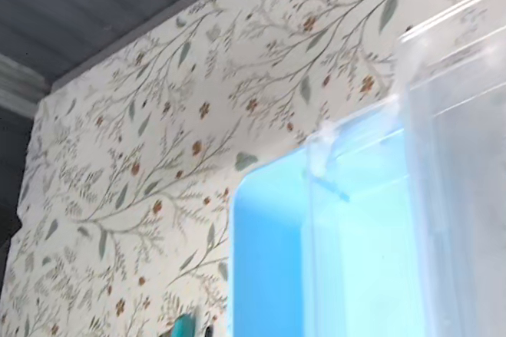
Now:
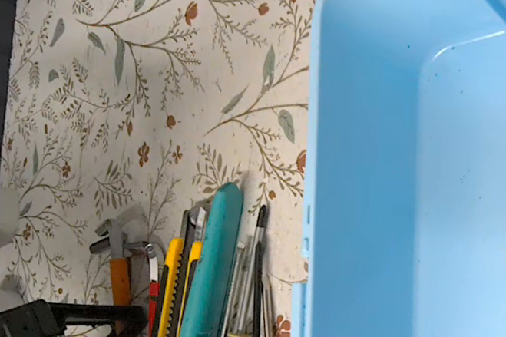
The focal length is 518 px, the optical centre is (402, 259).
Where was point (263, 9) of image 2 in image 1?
[207, 201]
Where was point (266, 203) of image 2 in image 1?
[210, 324]
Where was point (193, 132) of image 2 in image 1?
[158, 285]
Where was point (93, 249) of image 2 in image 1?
out of view
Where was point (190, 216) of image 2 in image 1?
out of view
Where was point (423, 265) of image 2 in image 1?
out of view
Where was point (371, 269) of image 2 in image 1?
out of view
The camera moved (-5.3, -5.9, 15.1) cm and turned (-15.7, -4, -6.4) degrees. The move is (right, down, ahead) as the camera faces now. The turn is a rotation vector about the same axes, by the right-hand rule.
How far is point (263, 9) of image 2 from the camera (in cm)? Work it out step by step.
Match in image 1: (207, 201)
Lens distortion: small, but non-square pixels can throw off triangulation
Depth by eye ≈ 33.1 cm
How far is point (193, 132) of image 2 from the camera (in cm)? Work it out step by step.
Match in image 1: (158, 285)
Lens distortion: small, but non-square pixels can throw off triangulation
Depth by eye ≈ 36.6 cm
